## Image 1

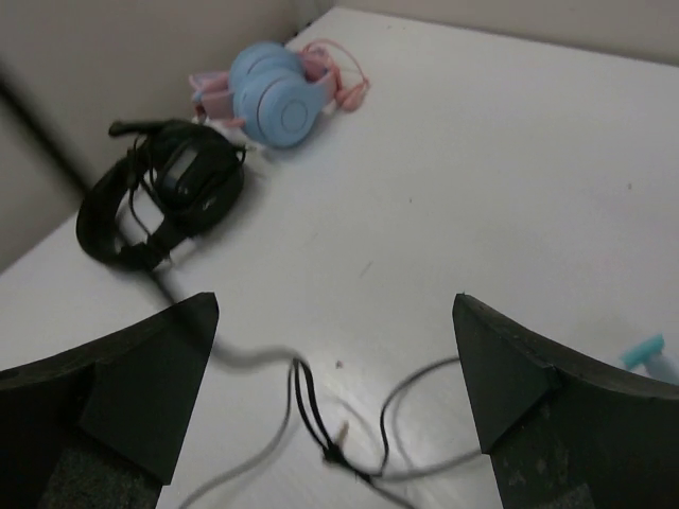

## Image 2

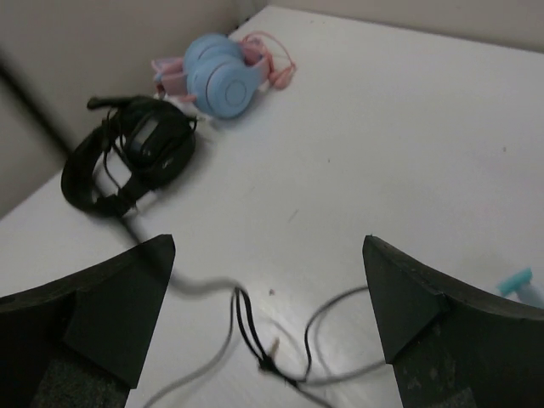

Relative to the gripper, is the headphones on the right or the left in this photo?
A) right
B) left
B
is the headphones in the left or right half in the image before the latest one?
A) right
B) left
B
